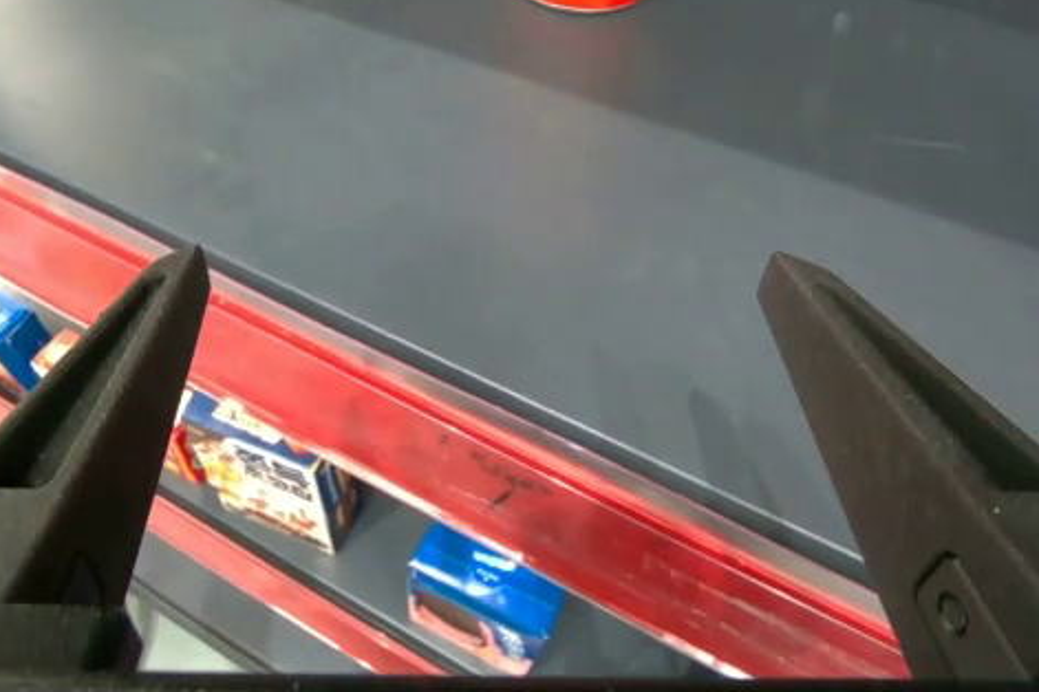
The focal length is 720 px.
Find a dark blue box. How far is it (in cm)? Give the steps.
Location: (481, 600)
Endpoints: (413, 560), (548, 638)
Apparent size = sqrt((548 - 413)**2 + (638 - 560)**2) = 156 px
True size ~ 9.1 cm
Distance from the camera = focal length * true size / apparent size = 720 * 9.1 / 156 = 42.0 cm
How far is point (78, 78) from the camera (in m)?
0.285
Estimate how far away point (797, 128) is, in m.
0.286
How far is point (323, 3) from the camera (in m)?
0.322
